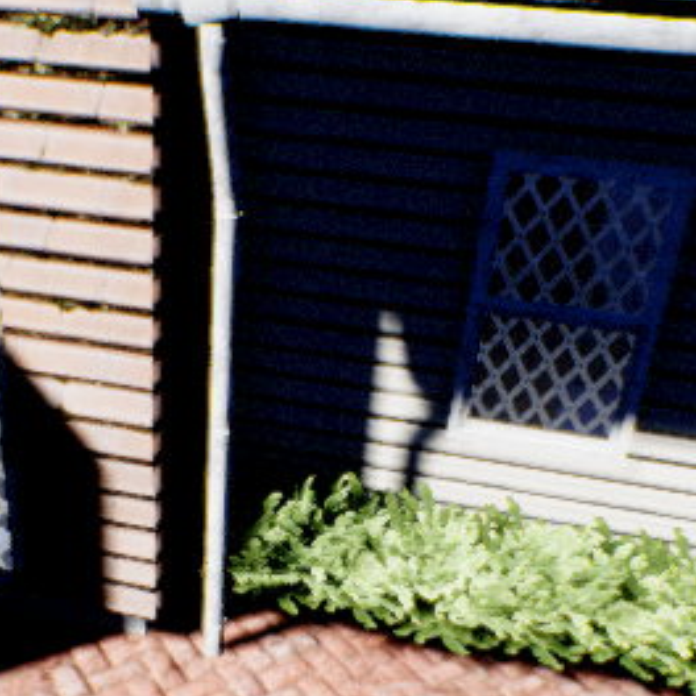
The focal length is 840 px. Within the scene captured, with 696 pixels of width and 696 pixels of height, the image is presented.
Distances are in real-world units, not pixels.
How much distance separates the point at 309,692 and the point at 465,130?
310cm

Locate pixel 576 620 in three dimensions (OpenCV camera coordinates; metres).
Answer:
(1.26, 1.52, 4.49)

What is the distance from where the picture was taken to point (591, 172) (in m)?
4.68

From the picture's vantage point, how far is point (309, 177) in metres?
5.01

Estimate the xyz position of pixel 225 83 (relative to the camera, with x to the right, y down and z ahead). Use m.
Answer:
(-0.50, -1.00, 3.67)

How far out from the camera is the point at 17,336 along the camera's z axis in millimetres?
4308

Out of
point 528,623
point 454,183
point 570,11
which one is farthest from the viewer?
point 454,183

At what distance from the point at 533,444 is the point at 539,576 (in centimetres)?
80

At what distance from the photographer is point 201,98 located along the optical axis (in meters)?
4.49

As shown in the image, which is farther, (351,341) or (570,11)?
(351,341)

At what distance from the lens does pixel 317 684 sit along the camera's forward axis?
4.40 metres

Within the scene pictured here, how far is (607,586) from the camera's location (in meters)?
4.62

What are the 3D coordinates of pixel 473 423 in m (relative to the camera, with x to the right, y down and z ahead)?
(0.75, 0.49, 5.14)

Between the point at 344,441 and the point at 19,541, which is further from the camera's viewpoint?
the point at 344,441

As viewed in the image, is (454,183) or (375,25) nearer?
(375,25)

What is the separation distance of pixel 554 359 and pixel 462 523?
46.2 inches

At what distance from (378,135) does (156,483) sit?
2.21 metres

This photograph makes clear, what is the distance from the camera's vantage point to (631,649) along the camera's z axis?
452cm

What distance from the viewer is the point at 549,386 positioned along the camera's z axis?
5362mm

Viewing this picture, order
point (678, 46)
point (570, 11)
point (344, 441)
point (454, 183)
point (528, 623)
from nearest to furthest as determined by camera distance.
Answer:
point (678, 46) < point (570, 11) < point (528, 623) < point (454, 183) < point (344, 441)

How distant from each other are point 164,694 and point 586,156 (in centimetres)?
357

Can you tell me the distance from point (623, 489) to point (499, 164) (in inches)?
78.2

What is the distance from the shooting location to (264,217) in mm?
5112
